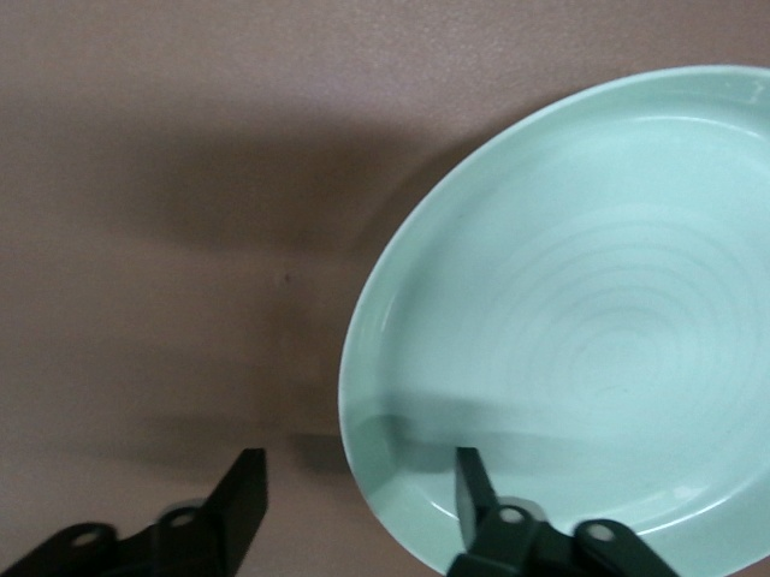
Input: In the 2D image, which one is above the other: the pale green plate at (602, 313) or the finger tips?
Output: The pale green plate at (602, 313)
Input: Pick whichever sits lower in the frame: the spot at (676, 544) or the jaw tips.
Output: The spot at (676, 544)
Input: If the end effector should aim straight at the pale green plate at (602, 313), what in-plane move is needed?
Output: Right: 8 centimeters; up: 6 centimeters
